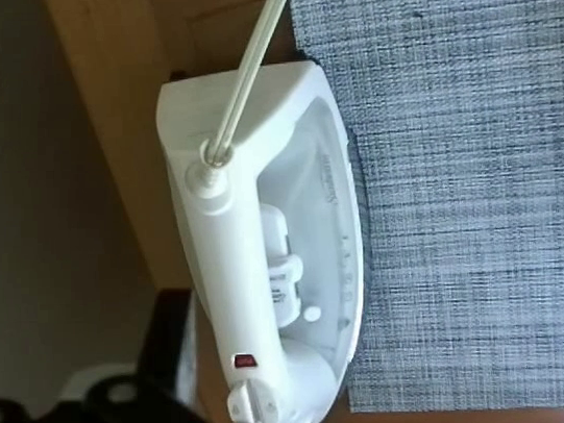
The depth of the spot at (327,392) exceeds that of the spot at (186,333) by 0.34 meters.
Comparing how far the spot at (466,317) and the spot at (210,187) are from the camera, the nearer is the spot at (210,187).
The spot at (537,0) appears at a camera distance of 0.42 meters.
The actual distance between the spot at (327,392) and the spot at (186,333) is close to 0.36 meters.
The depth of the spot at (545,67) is 0.43 meters.
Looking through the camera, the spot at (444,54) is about 0.44 meters away.
